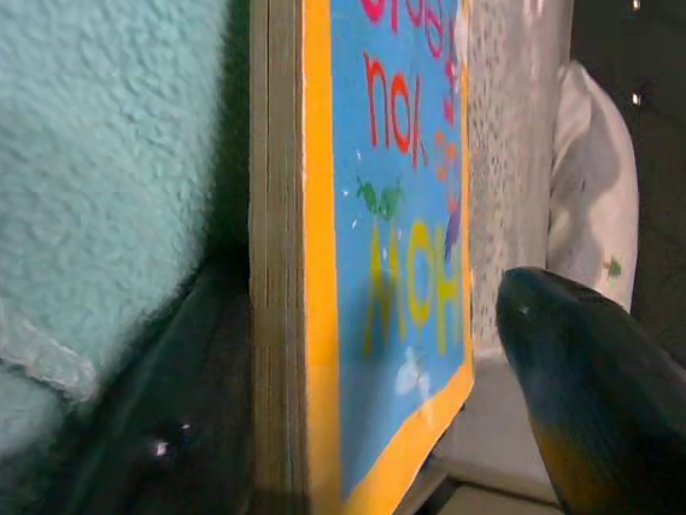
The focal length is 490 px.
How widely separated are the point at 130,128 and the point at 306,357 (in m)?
0.045

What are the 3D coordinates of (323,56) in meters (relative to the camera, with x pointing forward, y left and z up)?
(0.090, 0.004, 0.037)

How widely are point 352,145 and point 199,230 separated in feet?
0.115

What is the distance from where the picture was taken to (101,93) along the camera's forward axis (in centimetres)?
7.0

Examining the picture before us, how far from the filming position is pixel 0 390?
0.063 m

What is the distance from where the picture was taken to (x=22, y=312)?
6.4 centimetres

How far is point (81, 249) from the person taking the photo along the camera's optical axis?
70 millimetres

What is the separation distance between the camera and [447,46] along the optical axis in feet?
0.580

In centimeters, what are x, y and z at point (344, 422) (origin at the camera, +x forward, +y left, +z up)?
(9.0, 0.0, -3.0)

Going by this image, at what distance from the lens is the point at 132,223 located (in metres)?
0.077

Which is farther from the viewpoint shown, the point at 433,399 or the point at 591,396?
the point at 433,399

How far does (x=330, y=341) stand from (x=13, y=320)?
1.83 inches

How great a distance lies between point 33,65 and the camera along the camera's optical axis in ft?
0.204

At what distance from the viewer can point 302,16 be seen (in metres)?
0.083

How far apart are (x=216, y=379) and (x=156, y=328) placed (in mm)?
18

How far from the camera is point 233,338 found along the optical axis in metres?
0.078

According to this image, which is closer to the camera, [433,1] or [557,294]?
[557,294]

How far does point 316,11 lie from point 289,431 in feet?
0.236

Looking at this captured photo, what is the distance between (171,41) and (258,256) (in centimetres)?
3.8

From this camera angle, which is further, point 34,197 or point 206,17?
point 206,17

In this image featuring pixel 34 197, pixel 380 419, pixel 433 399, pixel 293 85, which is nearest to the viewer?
pixel 34 197

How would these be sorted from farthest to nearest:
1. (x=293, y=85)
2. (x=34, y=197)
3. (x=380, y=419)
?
(x=380, y=419) > (x=293, y=85) > (x=34, y=197)

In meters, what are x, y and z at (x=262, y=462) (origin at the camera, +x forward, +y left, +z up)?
(0.079, 0.013, -0.033)
